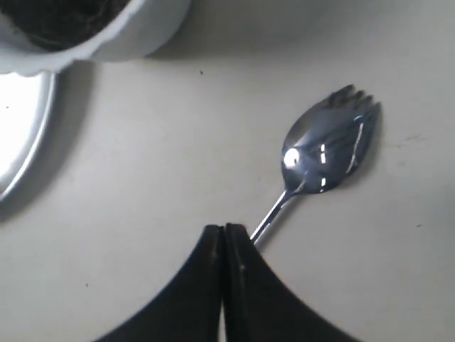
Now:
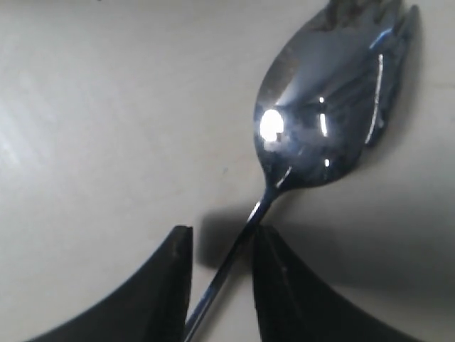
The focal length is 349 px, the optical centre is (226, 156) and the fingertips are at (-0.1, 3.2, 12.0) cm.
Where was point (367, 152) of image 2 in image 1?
[346, 178]
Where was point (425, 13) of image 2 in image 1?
[385, 107]
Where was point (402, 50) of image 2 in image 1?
[369, 125]
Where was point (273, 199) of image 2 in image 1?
[287, 199]
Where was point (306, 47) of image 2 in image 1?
[317, 116]
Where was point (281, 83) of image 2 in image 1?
[299, 134]
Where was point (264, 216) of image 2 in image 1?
[281, 208]
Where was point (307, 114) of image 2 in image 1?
[313, 152]
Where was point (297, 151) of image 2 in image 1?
[305, 171]
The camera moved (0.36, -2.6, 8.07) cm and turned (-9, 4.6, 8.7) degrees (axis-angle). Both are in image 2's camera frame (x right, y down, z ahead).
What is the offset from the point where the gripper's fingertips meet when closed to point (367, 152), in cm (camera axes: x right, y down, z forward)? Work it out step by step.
Match in image 1: (346, 178)
Lens distortion: small
Corrected for the turn = (346, 178) rotated by (9, -4.6, -8.7) degrees = (314, 107)
Shift in x = 314 - 367 = -53 px
Pixels from centre = 314 - 226 = 88 px
Depth = (focal length * move right - pixels from centre * move ahead) / shift = (349 * 0.36 - 88 * 8.07) / (-53) = (125.64 - 710.16) / (-53) = -584.52 / (-53) = 11.0 cm
Right of the camera = (x - centre x) * depth / focal length = (367 - 226) * 11.0 / 349 = 4.4 cm
Down from the camera = (y - centre y) * depth / focal length = (152 - 156) * 11.0 / 349 = -0.1 cm
From the fingertips = (right, down, depth) - fingertips = (4.4, -0.1, 11.0) - (-0.1, 3.2, 12.0) = (4.5, -3.3, -1.0) cm
Between the fingers? no
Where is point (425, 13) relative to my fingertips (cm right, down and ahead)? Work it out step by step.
Match in image 1: (385, 107)
Lens distortion: small
Corrected for the turn = (385, 107) rotated by (9, -4.6, -8.7) degrees = (345, 30)
Shift in x = 345 - 425 = -80 px
Pixels from centre = 345 - 226 = 119 px
Depth = (focal length * move right - pixels from centre * move ahead) / shift = (349 * 0.36 - 119 * 8.07) / (-80) = (125.64 - 960.33) / (-80) = -834.69 / (-80) = 10.4 cm
Right of the camera = (x - centre x) * depth / focal length = (425 - 226) * 10.4 / 349 = 5.9 cm
Down from the camera = (y - centre y) * depth / focal length = (13 - 156) * 10.4 / 349 = -4.3 cm
From the fingertips = (right, down, depth) - fingertips = (5.9, -4.3, 10.4) - (-0.1, 3.2, 12.0) = (6.0, -7.5, -1.6) cm
Between the fingers? no
